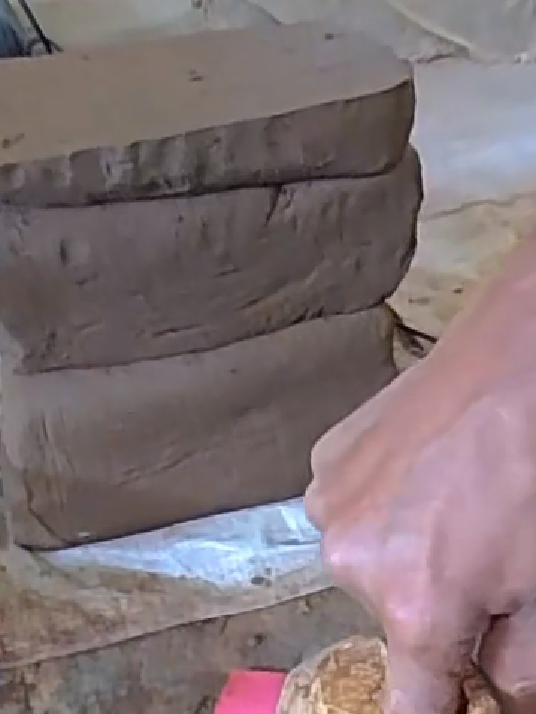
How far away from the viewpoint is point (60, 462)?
666 mm

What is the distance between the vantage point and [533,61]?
79.91 inches

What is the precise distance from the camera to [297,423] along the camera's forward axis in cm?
72.0

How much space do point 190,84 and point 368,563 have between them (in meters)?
0.482

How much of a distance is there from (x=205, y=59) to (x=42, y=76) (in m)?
0.124

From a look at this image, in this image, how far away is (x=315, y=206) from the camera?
627 mm

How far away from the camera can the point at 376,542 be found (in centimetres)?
25.1

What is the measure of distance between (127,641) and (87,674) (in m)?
0.038

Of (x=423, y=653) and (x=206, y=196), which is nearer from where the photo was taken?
(x=423, y=653)

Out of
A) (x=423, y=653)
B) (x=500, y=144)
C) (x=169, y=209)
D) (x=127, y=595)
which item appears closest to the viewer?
(x=423, y=653)

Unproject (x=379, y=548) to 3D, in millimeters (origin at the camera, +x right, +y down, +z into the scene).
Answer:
(32, 55, 250)

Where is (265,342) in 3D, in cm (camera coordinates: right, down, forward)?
(-0.2, -0.9, 68.4)

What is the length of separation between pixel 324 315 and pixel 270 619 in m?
0.235

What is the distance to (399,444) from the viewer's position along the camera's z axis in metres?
0.265

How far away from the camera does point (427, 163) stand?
150.5 cm

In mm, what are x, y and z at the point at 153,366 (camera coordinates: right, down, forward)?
(-85, 8, 660)

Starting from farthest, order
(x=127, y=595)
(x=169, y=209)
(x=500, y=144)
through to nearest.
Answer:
(x=500, y=144) → (x=127, y=595) → (x=169, y=209)

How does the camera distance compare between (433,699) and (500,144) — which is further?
(500,144)

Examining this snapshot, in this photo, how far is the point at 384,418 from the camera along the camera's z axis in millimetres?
279

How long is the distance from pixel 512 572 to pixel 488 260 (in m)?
0.963

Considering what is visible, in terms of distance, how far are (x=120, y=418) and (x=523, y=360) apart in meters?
0.453

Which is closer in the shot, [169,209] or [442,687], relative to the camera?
[442,687]

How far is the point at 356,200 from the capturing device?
2.084 ft
